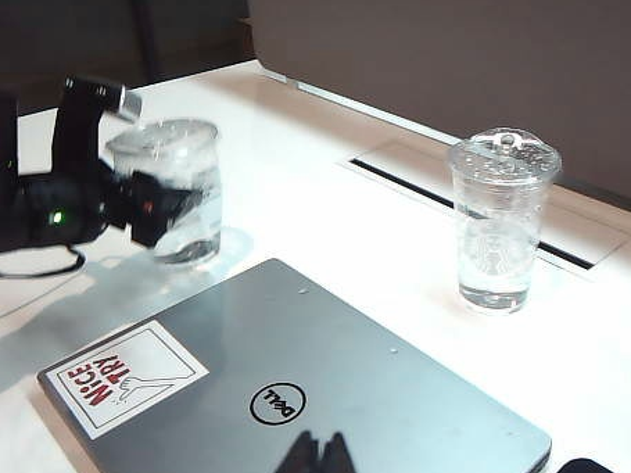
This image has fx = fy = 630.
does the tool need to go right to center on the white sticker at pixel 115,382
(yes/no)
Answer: No
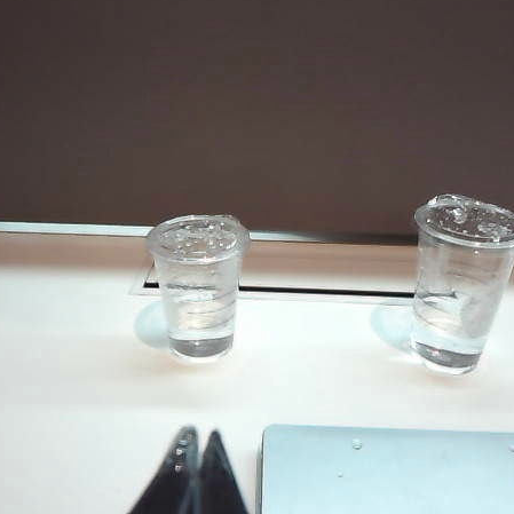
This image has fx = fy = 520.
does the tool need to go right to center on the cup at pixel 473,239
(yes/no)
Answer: Yes
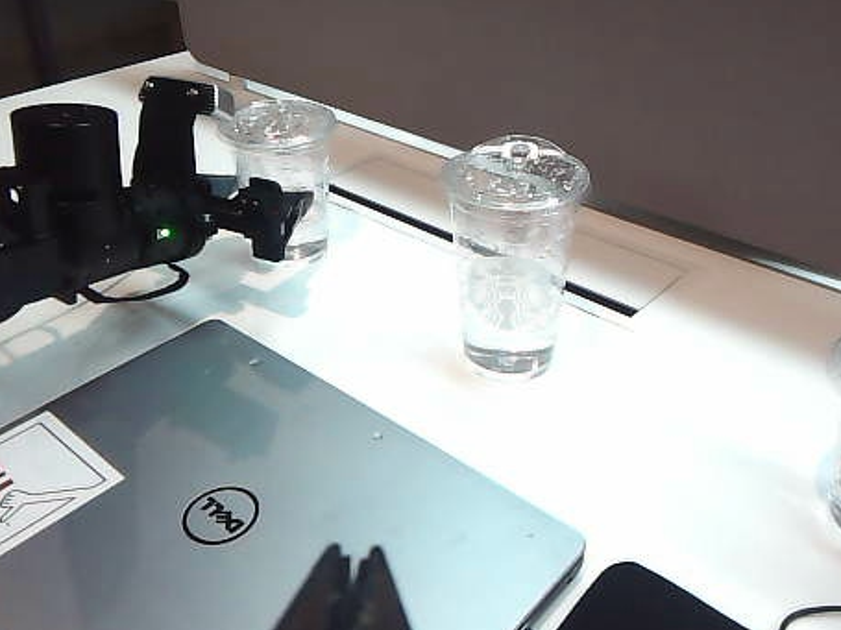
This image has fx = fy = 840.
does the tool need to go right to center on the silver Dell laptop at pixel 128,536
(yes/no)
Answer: No
